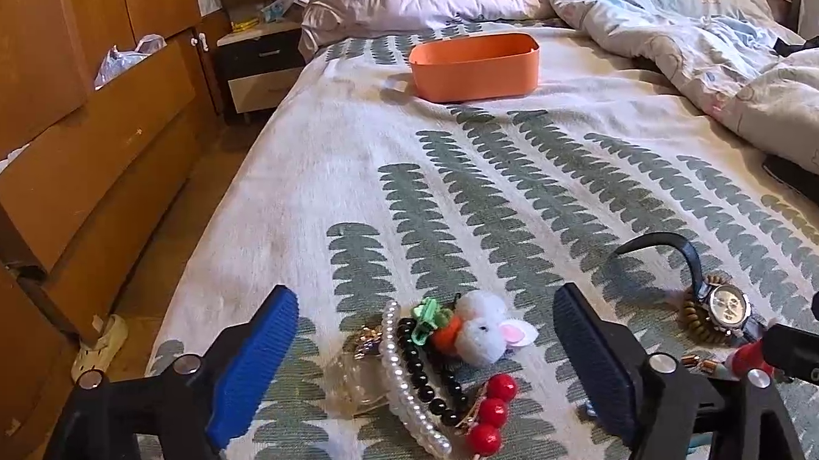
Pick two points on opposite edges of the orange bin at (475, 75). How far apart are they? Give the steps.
Physical size ~ 18.8 cm
Opposite edges: (411, 74), (539, 61)
Size in the image = sqrt((539 - 411)**2 + (74 - 61)**2) = 129 px
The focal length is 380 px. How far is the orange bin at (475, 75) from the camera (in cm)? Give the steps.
Distance = focal length * physical size / size in the image = 380 * 18.8 / 129 = 55.4 cm
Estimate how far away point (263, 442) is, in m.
0.17
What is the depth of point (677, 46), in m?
0.52
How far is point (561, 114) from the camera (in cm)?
45.2
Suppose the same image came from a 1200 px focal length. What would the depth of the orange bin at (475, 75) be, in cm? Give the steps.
Distance = focal length * physical size / size in the image = 1200 * 18.8 / 129 = 174.9 cm
